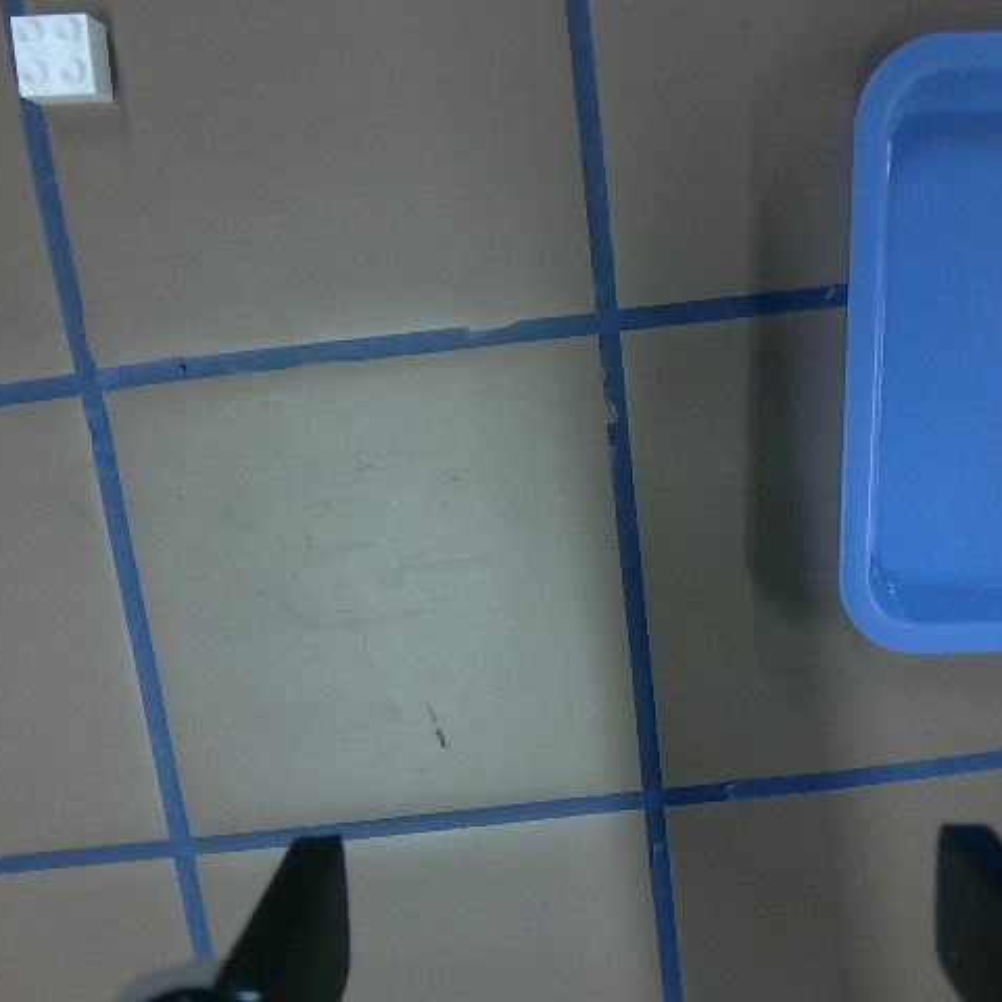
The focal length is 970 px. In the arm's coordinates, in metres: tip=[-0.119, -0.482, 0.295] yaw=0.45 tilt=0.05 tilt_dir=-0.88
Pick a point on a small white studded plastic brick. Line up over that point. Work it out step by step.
Small white studded plastic brick: pixel (59, 46)
Going straight down, the gripper lands at: (582, 524)
Offset right in the picture ≈ -0.215 m
Offset up in the picture ≈ 0.212 m
Picture right, in the arm's axes = (cos(yaw), sin(yaw)) = (cos(0.45), sin(0.45)) = (0.900, 0.435)
Picture up, in the arm's axes = (-sin(yaw), cos(yaw)) = (-0.435, 0.900)
Move = offset right · picture right + offset up · picture up = -0.215 · (0.900, 0.435) + 0.212 · (-0.435, 0.900) = (-0.286, 0.097) m
Target = tip + move = (-0.119, -0.482) + (-0.286, 0.097) = (-0.405, -0.385) m
Distance to move = √((-0.286)² + 0.097²) = 0.302 m
Lined up before moving (within 0.02 m)? 0.302 ≥ 0.02, so no
